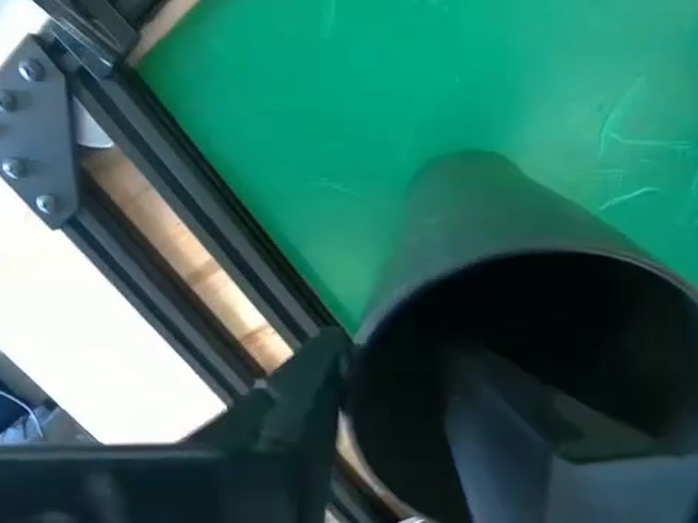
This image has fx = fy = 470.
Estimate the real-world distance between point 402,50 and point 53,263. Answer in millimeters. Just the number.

224

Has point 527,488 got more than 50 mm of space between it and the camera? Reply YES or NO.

YES

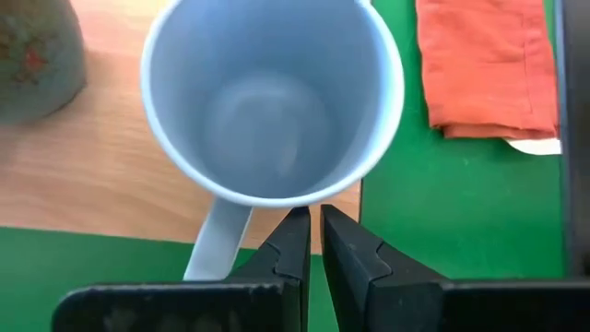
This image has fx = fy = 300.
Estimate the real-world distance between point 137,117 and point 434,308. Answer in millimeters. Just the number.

187

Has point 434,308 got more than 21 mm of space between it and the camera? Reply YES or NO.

YES

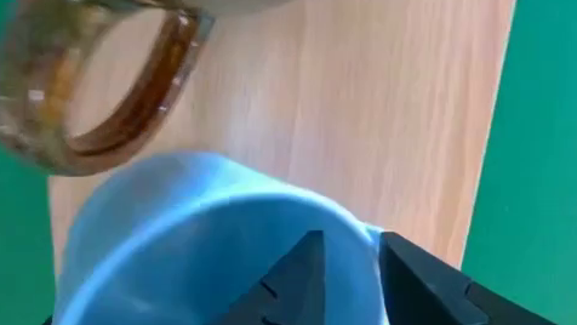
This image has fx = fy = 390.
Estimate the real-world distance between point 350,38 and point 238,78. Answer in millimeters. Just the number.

51

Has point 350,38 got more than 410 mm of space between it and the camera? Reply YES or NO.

NO

